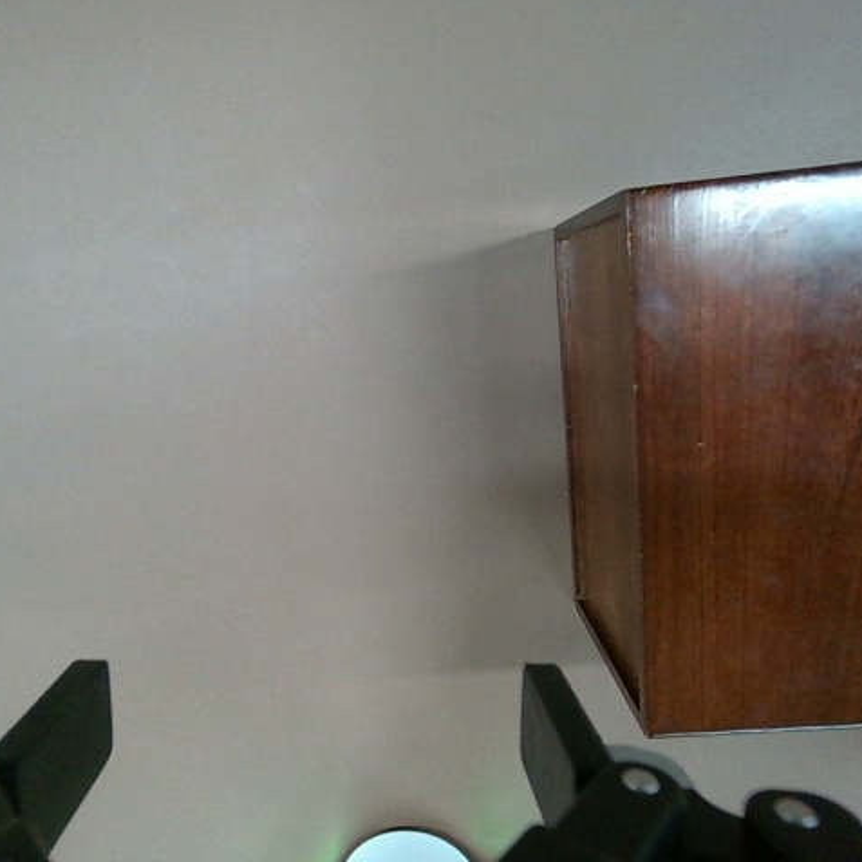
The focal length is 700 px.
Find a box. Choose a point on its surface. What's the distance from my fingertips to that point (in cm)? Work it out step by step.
Where the fingertips would meet: pixel (315, 700), depth ≈ 16.4 cm
Box: pixel (745, 318), depth ≈ 40.0 cm
Forward = object depth − fingertip depth = 40.0 − 16.4 = 23.6 cm
Right of the fingertips ≈ 23.2 cm
Down from the fingertips ≈ -13.0 cm
Straight-line distance = √(forward² + right² + down²) = √(23.6² + 23.2² + (-13.0)²) = 35.6 cm
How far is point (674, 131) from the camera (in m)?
0.577
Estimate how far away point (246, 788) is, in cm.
71.5
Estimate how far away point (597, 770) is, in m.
0.118
